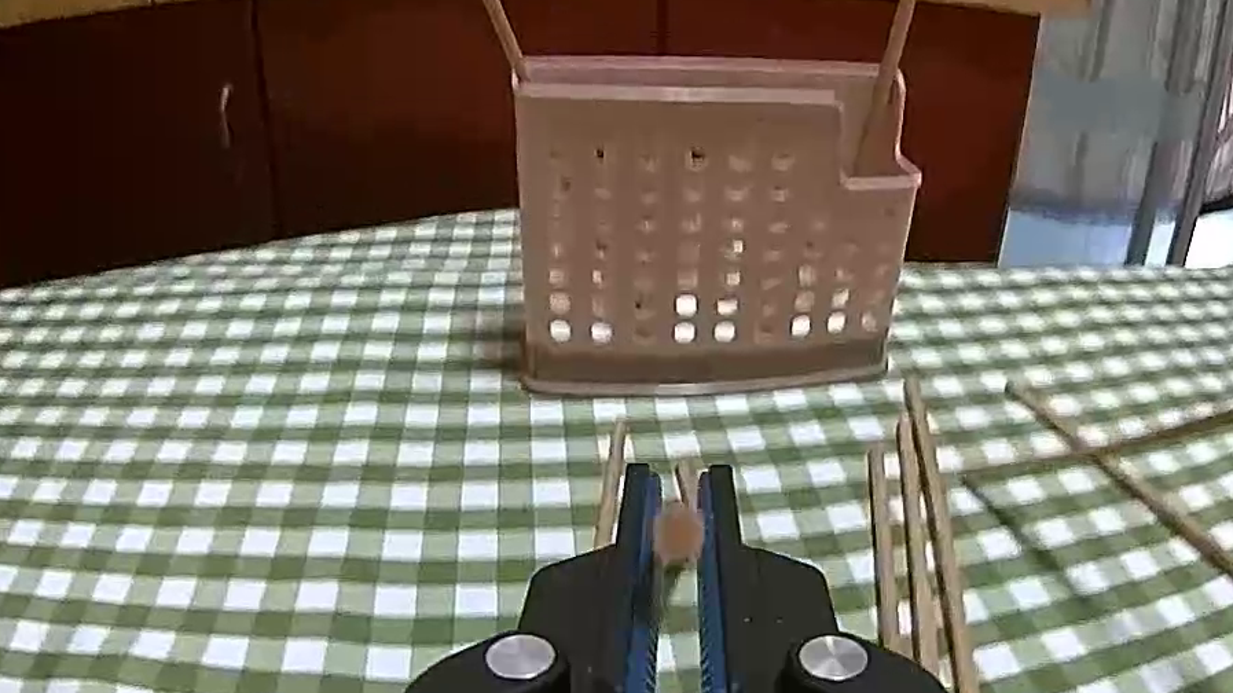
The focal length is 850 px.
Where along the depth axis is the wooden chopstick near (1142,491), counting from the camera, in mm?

333 millimetres.

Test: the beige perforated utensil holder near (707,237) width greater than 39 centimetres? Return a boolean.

False

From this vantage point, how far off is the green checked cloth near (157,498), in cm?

29.9 centimetres.

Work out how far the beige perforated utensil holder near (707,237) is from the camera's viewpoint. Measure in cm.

36.6 centimetres.

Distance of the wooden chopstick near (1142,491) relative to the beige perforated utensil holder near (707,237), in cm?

22.9 centimetres.

